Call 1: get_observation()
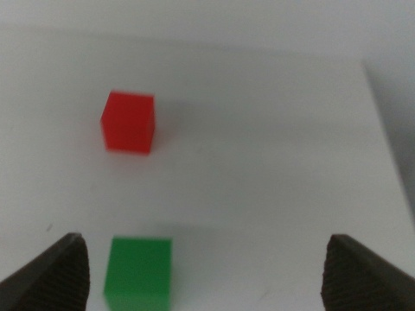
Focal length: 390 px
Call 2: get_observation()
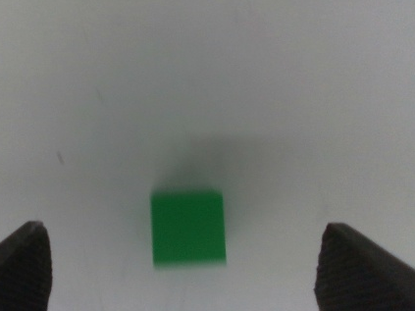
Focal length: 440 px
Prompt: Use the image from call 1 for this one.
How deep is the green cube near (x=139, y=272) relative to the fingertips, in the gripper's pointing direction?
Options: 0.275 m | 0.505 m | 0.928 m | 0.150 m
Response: 0.150 m

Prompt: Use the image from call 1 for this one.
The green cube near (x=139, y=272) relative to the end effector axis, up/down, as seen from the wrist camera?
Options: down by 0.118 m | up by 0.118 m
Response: down by 0.118 m

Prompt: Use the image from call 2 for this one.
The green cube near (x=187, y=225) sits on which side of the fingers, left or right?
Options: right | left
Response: right

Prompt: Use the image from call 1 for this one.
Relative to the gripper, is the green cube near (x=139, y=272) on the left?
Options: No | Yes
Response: Yes

